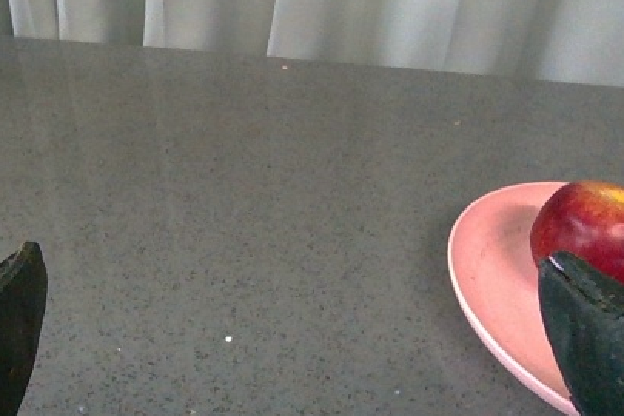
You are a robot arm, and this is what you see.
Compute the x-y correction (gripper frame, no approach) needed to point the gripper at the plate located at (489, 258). Right: 17.8 centimetres and down: 22.5 centimetres
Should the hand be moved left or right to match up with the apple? Right
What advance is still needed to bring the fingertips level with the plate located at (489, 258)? About 26.2 centimetres
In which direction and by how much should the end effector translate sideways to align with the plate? Right: 17.8 centimetres
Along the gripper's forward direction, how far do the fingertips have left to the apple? About 22.7 centimetres
